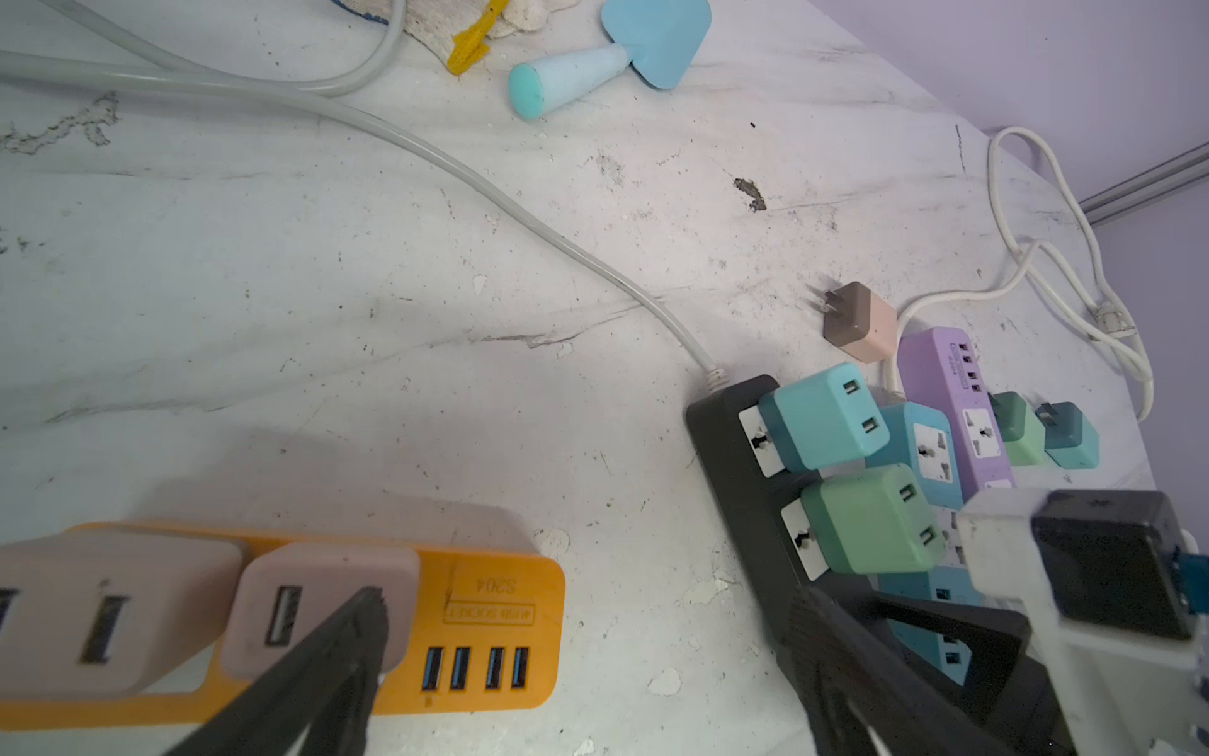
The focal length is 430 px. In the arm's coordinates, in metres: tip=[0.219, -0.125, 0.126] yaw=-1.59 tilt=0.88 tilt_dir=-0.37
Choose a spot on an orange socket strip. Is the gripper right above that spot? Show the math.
Orange socket strip: pixel (488, 602)
Spot straight below the gripper: (509, 583)
Offset right in the picture ~ -0.007 m
Offset up in the picture ~ -0.005 m
Picture right, in the arm's axes = (cos(yaw), sin(yaw)) = (cos(-1.59), sin(-1.59)) = (-0.019, -1.000)
Picture up, in the arm's axes = (-sin(yaw), cos(yaw)) = (1.000, -0.019)
Move = offset right * picture right + offset up * picture up = -0.007 * (-0.019, -1.000) + (-0.005) * (1.000, -0.019) = (-0.005, 0.007) m
Target = tip + move = (0.219, -0.125) + (-0.005, 0.007) = (0.214, -0.118) m
Length of the move = sqrt((-0.005)**2 + 0.007**2) = 0.009 m
Lined up (within 0.02 m)? 0.009 < 0.02, so yes
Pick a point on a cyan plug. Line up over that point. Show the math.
Cyan plug: pixel (820, 416)
Spot straight below the gripper: (509, 583)
Offset right in the picture ~ 0.132 m
Offset up in the picture ~ 0.066 m
Picture right, in the arm's axes = (cos(yaw), sin(yaw)) = (cos(-1.59), sin(-1.59)) = (-0.019, -1.000)
Picture up, in the arm's axes = (-sin(yaw), cos(yaw)) = (1.000, -0.019)
Move = offset right * picture right + offset up * picture up = 0.132 * (-0.019, -1.000) + 0.066 * (1.000, -0.019) = (0.063, -0.133) m
Target = tip + move = (0.219, -0.125) + (0.063, -0.133) = (0.282, -0.258) m
Length of the move = sqrt(0.063**2 + (-0.133)**2) = 0.147 m
Lined up already (within 0.02 m)? 0.147 >= 0.02, so no
